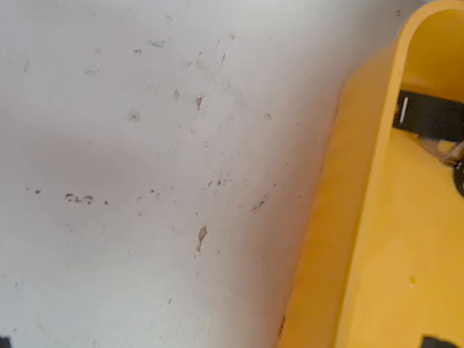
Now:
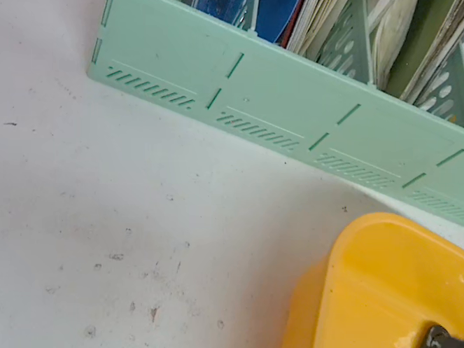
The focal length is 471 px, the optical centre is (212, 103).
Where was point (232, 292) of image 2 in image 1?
[279, 87]
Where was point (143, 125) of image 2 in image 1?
out of view
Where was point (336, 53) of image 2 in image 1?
out of view
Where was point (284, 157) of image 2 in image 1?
out of view
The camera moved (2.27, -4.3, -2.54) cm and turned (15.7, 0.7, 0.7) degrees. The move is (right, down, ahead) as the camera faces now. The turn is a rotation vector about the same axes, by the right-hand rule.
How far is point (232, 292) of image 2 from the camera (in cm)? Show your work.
Same point in image 1: (279, 87)
Lens distortion: small, but non-square pixels can throw off triangulation
Estimated depth ≈ 28.1 cm
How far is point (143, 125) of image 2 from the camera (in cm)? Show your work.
Same point in image 1: out of view, so can't triangulate
Estimated depth ≈ 31.5 cm
